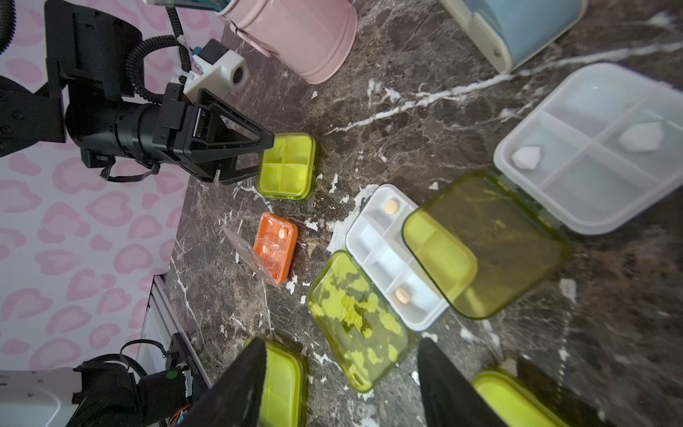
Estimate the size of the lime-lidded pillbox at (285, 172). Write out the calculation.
True span ~ 7.1 cm
Edge pixels: (283, 198), (289, 133)
Span in the image = sqrt((289 - 283)**2 + (198 - 133)**2) = 65 px
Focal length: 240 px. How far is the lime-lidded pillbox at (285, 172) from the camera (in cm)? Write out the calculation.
Depth = focal length * true span / span in the image = 240 * 7.1 / 65 = 26.2 cm
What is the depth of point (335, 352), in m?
0.223
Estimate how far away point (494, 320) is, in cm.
15.2
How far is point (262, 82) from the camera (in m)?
0.383
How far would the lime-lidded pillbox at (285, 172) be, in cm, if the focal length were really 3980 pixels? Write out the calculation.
Depth = focal length * true span / span in the image = 3980 * 7.1 / 65 = 434.7 cm
